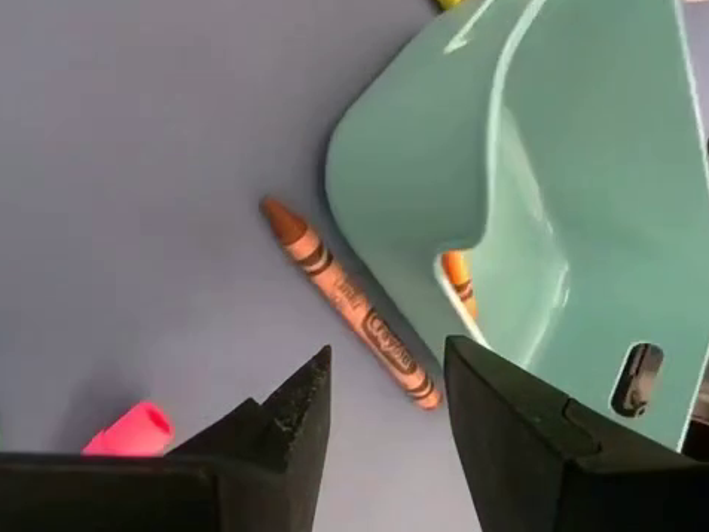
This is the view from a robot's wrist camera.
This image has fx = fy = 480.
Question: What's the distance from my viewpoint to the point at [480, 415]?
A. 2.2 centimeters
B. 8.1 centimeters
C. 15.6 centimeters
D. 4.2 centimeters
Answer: B

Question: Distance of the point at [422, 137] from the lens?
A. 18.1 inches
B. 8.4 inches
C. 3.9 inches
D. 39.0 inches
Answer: C

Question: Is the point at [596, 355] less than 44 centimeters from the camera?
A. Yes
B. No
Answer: A

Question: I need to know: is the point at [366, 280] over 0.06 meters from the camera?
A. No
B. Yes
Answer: B

